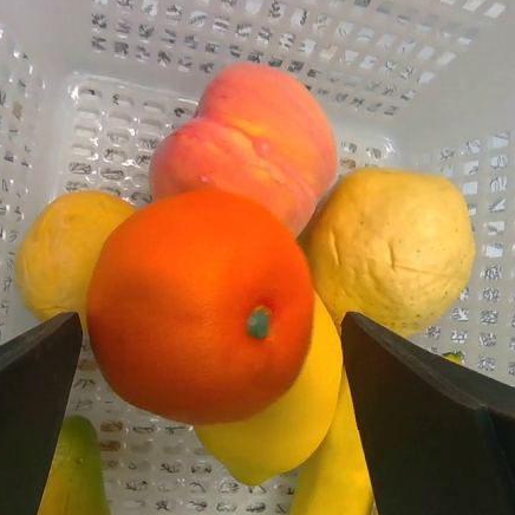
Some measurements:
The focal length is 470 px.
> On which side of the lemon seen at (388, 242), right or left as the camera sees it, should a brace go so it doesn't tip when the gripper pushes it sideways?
Right
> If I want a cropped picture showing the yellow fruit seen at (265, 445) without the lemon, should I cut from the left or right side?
Right
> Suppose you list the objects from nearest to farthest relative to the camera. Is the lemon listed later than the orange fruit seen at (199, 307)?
Yes
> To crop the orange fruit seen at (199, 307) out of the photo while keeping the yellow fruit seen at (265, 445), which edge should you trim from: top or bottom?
Top
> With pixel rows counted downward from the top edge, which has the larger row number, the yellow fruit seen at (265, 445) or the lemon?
The yellow fruit
